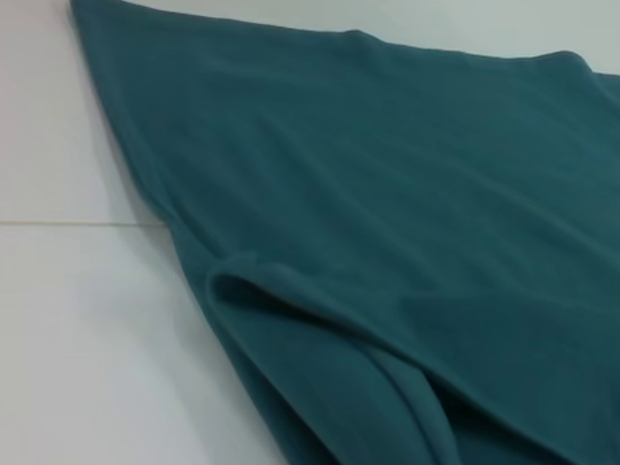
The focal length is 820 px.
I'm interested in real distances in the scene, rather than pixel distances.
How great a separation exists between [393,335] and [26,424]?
0.131 meters

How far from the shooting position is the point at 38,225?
316 mm

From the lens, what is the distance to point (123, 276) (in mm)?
305

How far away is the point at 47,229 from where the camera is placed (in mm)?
316

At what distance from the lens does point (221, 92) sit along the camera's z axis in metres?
0.434

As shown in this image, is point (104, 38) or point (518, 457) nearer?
point (518, 457)

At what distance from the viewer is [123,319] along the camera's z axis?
0.941 feet

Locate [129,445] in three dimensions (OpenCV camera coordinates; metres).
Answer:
(-0.054, 0.064, 0.244)

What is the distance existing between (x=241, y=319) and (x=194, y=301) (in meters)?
0.021

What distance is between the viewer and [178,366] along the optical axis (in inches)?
10.85

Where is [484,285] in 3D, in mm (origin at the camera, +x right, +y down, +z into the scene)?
(77, 23, 356)

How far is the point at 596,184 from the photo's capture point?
0.459 meters

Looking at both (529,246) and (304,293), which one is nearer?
(304,293)

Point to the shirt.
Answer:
(452, 210)

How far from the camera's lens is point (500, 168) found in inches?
17.41

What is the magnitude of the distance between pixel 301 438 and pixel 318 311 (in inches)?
2.13

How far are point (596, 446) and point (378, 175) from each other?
0.173 metres
